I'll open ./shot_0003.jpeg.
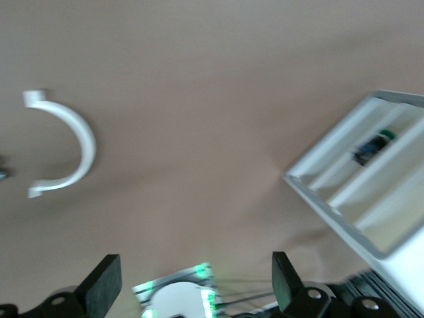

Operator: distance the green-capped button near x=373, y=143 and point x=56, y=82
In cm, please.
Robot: Approx. 58.0 centimetres.
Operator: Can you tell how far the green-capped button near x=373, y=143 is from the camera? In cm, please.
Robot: Approx. 49.1 centimetres.
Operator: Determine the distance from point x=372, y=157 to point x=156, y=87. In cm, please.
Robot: Approx. 42.1 centimetres.
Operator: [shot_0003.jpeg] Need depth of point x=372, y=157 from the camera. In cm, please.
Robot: Approx. 48.0 centimetres.
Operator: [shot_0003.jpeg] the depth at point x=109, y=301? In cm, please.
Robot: Approx. 13.4 centimetres.
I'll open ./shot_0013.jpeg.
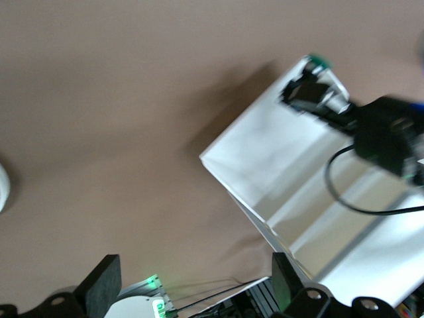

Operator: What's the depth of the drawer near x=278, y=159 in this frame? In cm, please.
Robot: Approx. 51.4 centimetres.
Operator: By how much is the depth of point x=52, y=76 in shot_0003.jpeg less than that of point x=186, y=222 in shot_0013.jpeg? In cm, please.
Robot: 18.2 centimetres.
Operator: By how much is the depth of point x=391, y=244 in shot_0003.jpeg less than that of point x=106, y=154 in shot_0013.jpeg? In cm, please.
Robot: 8.7 centimetres.
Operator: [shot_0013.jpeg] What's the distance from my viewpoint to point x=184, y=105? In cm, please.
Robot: Approx. 46.4 centimetres.
